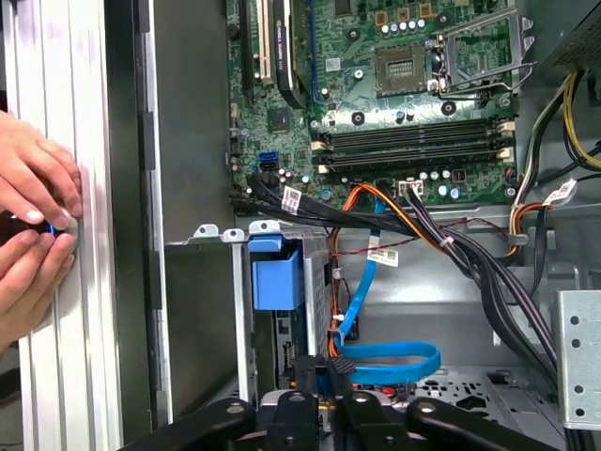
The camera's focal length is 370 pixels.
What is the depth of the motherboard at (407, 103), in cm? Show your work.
Actual span ≈ 24.6 cm
Edge pixels: (230, 103), (516, 103)
Span in pixels = 516 − 230 = 286 px
Depth = focal length × actual span ÷ span in pixels = 370 × 24.6 ÷ 286 = 31.8 cm
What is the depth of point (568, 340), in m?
0.162
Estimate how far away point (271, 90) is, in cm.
34.7
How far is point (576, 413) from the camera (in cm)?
16.2
